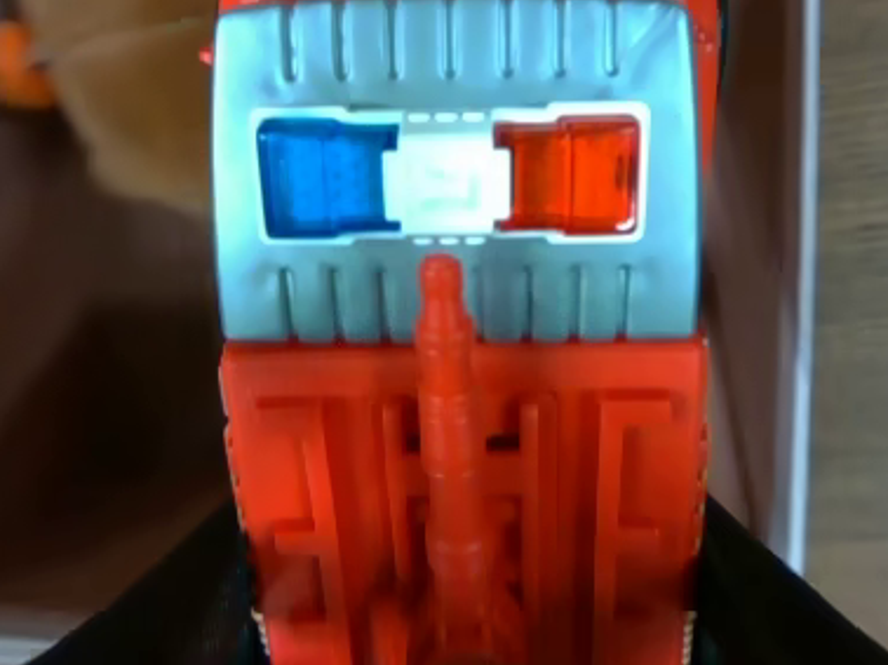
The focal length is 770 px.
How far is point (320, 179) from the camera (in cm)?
6.5
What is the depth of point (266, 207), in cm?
6.6
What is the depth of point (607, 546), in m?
0.070
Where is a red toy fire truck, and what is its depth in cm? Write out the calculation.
Pixel: (468, 34)
Opposite edges: (217, 244), (698, 244)
Apparent size = 698 - 217 = 481 px
Real size: about 4.2 cm
Depth = focal length * real size / apparent size = 770 * 4.2 / 481 = 6.7 cm
